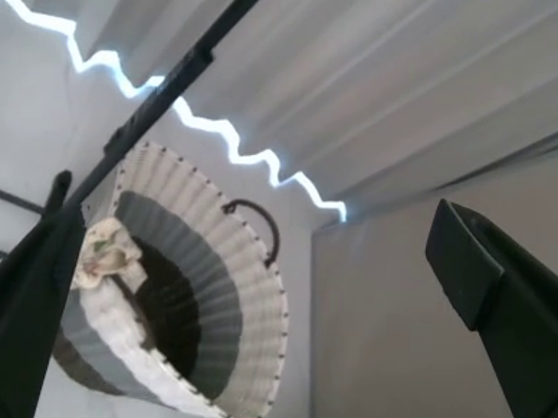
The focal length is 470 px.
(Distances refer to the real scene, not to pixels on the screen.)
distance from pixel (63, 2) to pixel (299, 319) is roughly 1.16 metres
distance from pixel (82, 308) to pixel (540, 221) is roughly 1.12 metres
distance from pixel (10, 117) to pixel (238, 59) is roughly 0.62 metres
